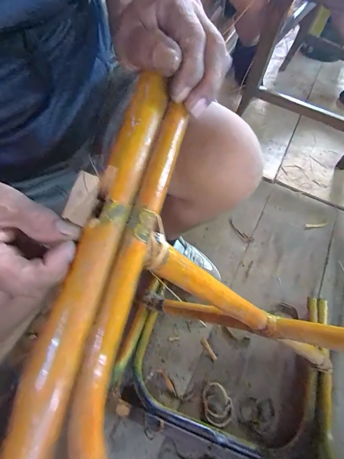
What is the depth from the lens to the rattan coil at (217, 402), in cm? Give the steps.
Edges: (214, 381), (220, 428)
Actual span across the line of sight: about 10.2 cm
Apparent span = sqrt((220 - 214)^2 + (428 - 381)^2) = 47 px
Focal length: about 250 px
Depth = focal length * actual span / apparent span = 250 * 10.2 / 47 = 54.3 cm
